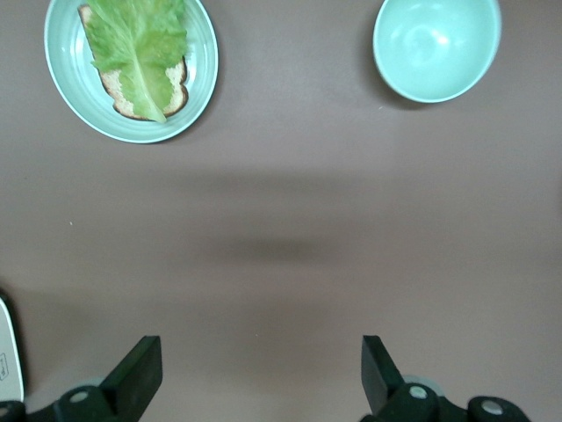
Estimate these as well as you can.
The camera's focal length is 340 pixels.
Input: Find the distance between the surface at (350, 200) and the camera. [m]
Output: ~0.464m
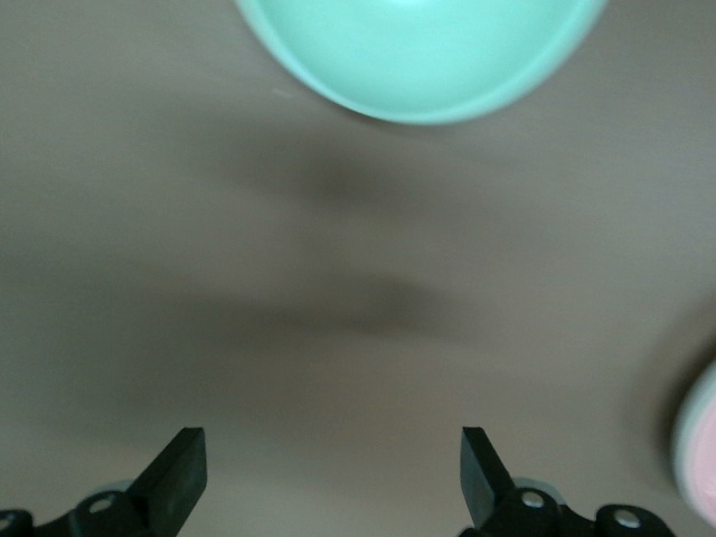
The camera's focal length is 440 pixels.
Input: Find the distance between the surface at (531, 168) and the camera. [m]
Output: ~0.234m
